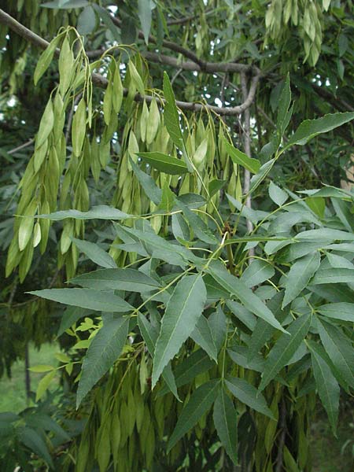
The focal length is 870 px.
The span of the dark green leaf at (x=178, y=320) along its longest direction is 6.5 centimeters.
The breadth of the yellow-green seed pod at (x=65, y=66) is about 1.0 centimeters.
End to end, the yellow-green seed pod at (x=65, y=66) spans about 4.3 centimeters.
